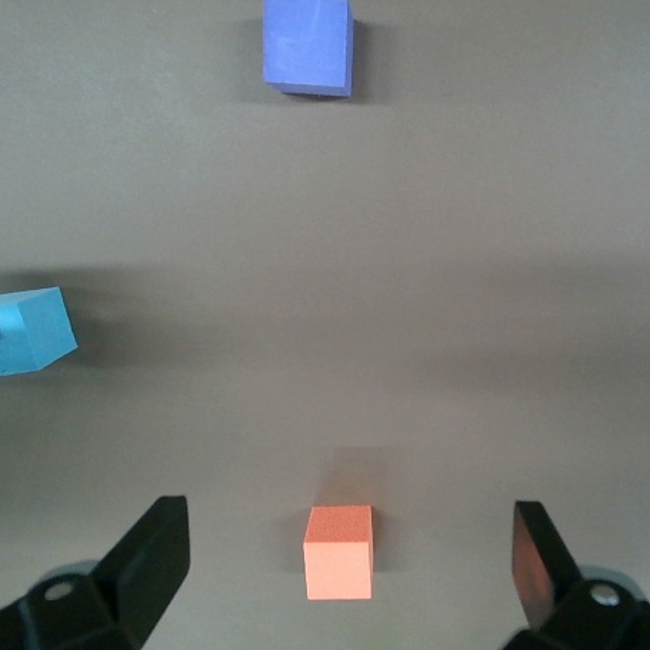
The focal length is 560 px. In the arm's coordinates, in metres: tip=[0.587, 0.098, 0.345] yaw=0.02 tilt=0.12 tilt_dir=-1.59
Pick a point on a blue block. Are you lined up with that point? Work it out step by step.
Blue block: pixel (307, 27)
Spot straight below the gripper: (377, 287)
Gap right in the image ~ -0.044 m
Gap up in the image ~ 0.202 m
Image right, in the arm's axes = (cos(yaw), sin(yaw)) = (cos(0.02), sin(0.02)) = (1.000, 0.020)
Image up, in the arm's axes = (-sin(yaw), cos(yaw)) = (-0.020, 1.000)
Move = gap right * image right + gap up * image up = -0.044 * (1.000, 0.020) + 0.202 * (-0.020, 1.000) = (-0.048, 0.201) m
Goal = tip + move = (0.587, 0.098) + (-0.048, 0.201) = (0.539, 0.299) m
Length of the move = sqrt((-0.048)**2 + 0.201**2) = 0.207 m
Lined up (within 0.02 m)? 0.207 >= 0.02, so no
